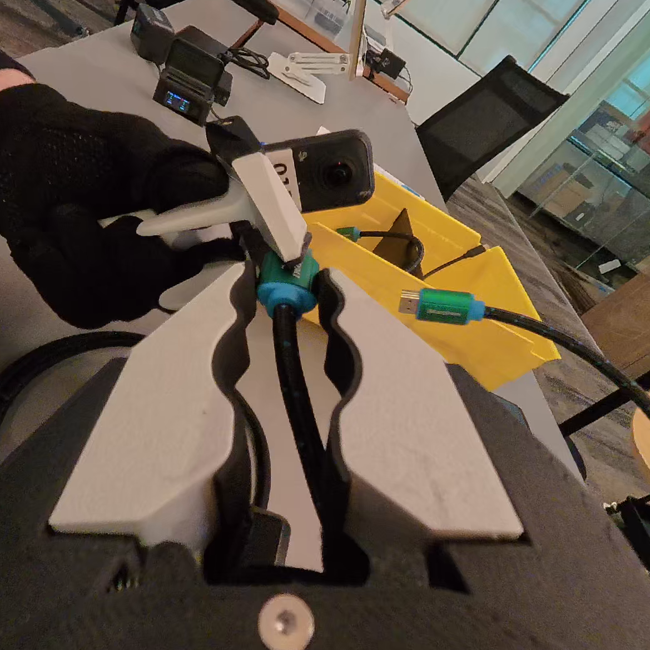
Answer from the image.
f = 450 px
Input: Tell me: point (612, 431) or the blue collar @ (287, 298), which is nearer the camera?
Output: The blue collar @ (287, 298).
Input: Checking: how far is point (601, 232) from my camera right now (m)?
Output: Around 4.865 m.
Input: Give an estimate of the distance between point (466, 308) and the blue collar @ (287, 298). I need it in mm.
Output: Around 66 mm.
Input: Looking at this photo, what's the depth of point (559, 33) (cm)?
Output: Around 455.6 cm.
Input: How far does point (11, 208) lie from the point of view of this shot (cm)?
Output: Around 20.0 cm.
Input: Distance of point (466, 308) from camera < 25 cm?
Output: Yes.
